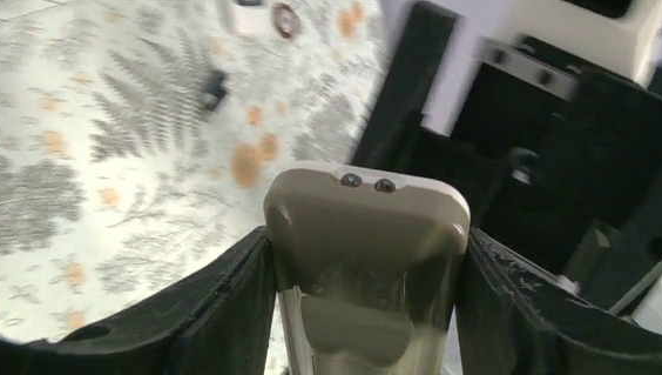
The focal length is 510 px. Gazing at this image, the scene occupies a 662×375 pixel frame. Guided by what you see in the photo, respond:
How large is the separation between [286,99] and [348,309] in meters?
0.478

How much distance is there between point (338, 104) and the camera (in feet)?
2.227

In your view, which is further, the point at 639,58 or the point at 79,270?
the point at 79,270

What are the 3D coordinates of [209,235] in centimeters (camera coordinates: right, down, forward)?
(-11.3, 4.5, 49.3)

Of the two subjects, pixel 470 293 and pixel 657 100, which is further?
pixel 657 100

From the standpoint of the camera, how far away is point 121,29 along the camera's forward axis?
41.7 cm

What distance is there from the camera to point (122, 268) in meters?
0.418

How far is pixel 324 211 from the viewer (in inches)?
4.62

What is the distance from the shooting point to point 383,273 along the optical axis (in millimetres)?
123

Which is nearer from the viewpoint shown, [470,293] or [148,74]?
[470,293]

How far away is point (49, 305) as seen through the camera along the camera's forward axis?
373 mm

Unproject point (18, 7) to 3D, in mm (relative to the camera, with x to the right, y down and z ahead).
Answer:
(-209, -121, 354)

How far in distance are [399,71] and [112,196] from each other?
0.978 feet

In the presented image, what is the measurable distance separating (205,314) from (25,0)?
0.362 meters

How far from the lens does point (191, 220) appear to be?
1.559 ft

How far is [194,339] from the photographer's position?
0.251 ft

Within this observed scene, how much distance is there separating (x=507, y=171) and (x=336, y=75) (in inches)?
19.70

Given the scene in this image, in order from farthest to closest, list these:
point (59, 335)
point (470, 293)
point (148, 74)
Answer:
point (148, 74)
point (59, 335)
point (470, 293)

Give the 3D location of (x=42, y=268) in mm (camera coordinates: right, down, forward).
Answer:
(-198, 56, 369)

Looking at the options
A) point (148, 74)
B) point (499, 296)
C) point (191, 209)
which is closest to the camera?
point (499, 296)

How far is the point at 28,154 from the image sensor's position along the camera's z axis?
0.361 metres

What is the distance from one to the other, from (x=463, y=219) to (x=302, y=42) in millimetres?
535

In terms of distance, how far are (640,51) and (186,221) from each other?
0.392 meters
